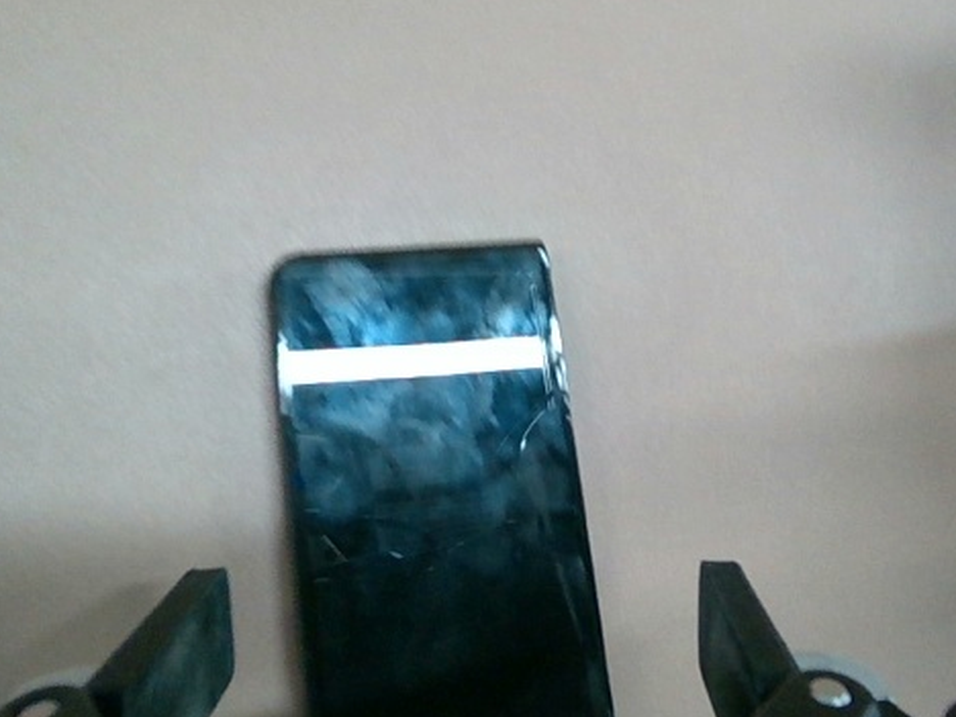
Is the phone at (x=432, y=495) beyond where the jaws end up after a 2 inches advance along their pointing direction? No.
Camera view: the phone at (x=432, y=495) left or right of the gripper? left
